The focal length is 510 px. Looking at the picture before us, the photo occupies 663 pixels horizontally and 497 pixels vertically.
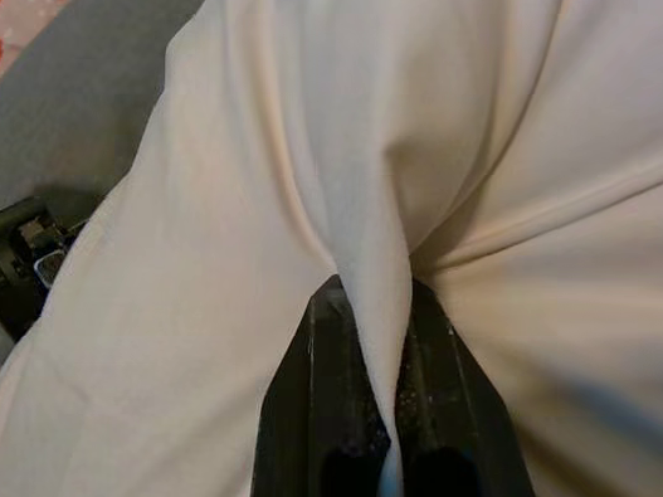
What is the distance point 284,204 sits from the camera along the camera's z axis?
0.114 m

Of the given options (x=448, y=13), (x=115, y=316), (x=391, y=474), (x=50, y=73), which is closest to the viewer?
(x=391, y=474)

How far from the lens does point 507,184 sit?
9.5 centimetres

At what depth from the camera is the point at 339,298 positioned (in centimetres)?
8.1

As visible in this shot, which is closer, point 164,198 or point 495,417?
point 495,417

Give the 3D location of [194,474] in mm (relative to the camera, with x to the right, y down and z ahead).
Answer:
(-27, 45, 102)

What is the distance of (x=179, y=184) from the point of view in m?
0.131

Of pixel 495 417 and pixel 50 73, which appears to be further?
pixel 50 73

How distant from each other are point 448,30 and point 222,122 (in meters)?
0.065

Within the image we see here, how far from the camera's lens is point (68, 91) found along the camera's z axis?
1.177ft

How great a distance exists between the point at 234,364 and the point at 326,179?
0.148ft

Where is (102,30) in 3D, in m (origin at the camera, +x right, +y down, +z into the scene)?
(-0.176, -0.167, 0.379)

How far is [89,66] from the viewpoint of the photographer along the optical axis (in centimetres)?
36.2

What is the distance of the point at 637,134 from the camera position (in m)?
0.086

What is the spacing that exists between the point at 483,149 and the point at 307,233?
0.039 meters

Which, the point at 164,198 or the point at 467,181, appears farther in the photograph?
the point at 164,198

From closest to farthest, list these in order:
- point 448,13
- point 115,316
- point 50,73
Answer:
point 448,13 → point 115,316 → point 50,73

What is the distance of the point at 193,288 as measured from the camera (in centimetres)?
12.0

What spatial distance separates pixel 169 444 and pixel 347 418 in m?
0.056

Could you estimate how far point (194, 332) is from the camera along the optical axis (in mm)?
115

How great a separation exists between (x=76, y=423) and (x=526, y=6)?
0.434 feet

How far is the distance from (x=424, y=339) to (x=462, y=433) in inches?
0.55

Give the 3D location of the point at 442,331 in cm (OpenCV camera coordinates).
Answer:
(1.6, 1.2, 7.5)
